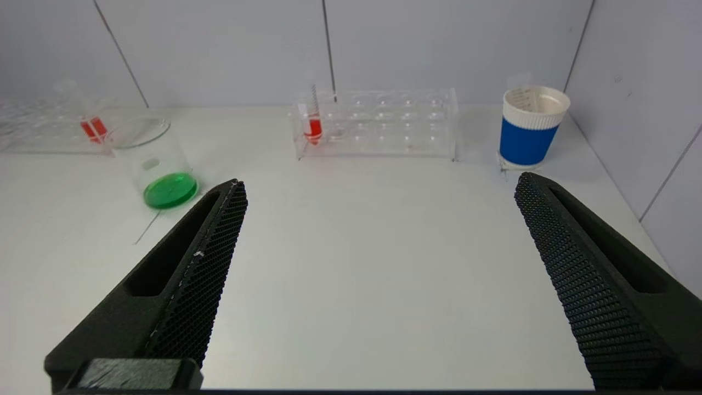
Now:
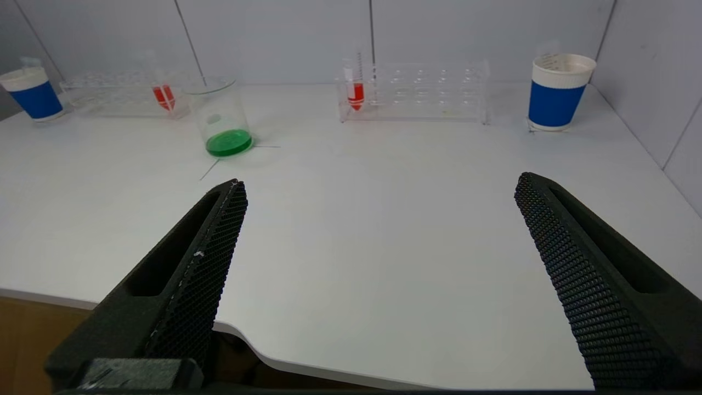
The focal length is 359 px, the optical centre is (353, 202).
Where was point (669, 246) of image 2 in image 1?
hidden
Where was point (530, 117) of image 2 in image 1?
[501, 153]
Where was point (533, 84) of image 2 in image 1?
[504, 121]
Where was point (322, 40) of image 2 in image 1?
[275, 60]
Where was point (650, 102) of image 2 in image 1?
[627, 143]
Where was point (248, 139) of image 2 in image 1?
[192, 186]
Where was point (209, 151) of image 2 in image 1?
[147, 204]
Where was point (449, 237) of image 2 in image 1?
[417, 321]
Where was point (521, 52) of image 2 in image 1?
[490, 73]
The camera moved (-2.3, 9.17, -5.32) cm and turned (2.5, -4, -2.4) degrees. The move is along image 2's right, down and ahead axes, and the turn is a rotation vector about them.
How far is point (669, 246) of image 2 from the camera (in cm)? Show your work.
Same point in image 1: hidden, so can't triangulate
Depth ~ 34.2 cm
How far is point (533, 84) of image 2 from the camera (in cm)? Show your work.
Same point in image 1: (504, 121)
Lens distortion: small
Without the rotation = (504, 121) rotated by (-2.5, 4, 2.4) degrees = (536, 142)
Disparity in y = 142 - 84 = 58 px
Pixels from centre = 142 - 202 = -60 px
Depth = (focal length * move down - pixels from centre * move ahead) / disparity = (359 * 9.17 - (-60) * (-5.32)) / 58 = (3292.03 - 319.2) / 58 = 2972.83 / 58 = 51.3 cm
